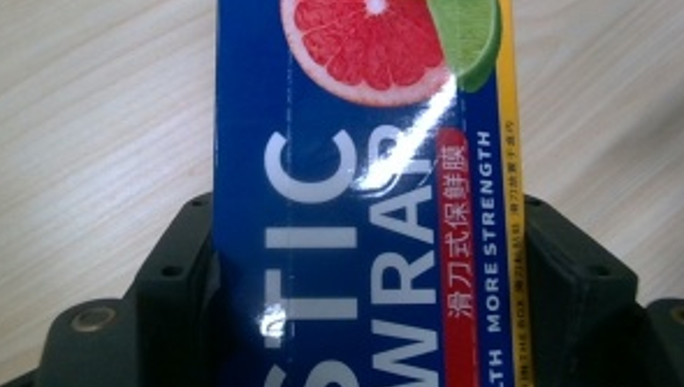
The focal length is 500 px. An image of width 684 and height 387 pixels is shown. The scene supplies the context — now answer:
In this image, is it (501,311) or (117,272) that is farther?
(117,272)

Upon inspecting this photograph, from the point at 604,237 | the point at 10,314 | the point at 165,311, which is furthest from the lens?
the point at 604,237

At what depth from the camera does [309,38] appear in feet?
0.28

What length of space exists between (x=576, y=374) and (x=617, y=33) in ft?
1.00

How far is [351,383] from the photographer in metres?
0.08

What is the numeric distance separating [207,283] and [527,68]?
0.27m

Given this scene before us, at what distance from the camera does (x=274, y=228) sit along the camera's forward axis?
0.269 ft

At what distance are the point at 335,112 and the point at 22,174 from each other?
206mm

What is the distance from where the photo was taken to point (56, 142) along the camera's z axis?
23.1 cm

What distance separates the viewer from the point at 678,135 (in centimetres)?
32.7

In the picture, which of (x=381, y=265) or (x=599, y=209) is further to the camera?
(x=599, y=209)

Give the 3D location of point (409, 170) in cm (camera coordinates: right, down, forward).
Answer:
(1.1, -0.4, 8.5)

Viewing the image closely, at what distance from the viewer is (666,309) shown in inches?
2.79

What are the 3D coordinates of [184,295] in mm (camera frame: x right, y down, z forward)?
(-22, 14, 69)

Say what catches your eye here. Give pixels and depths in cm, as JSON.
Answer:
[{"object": "long blue cardboard plastic-wrap box", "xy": [358, 205], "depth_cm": 8.4}]

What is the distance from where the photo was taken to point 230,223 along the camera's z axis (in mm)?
82

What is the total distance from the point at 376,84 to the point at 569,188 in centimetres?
25.3

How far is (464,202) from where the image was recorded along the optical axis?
0.09m
